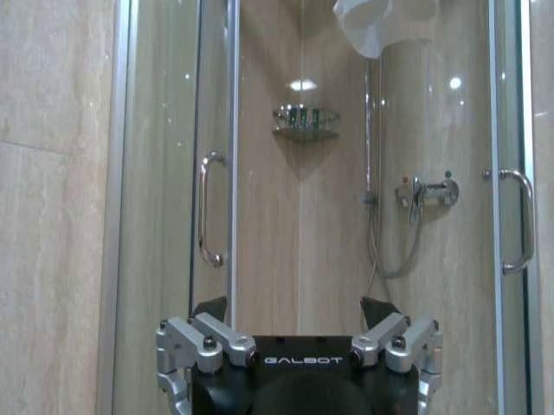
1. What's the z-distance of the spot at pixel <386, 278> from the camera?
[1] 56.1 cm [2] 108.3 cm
2
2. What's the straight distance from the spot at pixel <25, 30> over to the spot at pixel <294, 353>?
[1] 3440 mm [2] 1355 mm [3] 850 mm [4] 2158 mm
3
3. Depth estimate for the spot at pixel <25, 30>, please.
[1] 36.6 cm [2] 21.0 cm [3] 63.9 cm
3
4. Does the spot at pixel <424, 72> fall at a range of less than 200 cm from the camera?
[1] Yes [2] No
1
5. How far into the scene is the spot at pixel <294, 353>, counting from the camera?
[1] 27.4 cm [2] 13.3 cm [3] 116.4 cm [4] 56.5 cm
2
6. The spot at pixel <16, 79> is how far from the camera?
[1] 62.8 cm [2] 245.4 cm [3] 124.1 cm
1
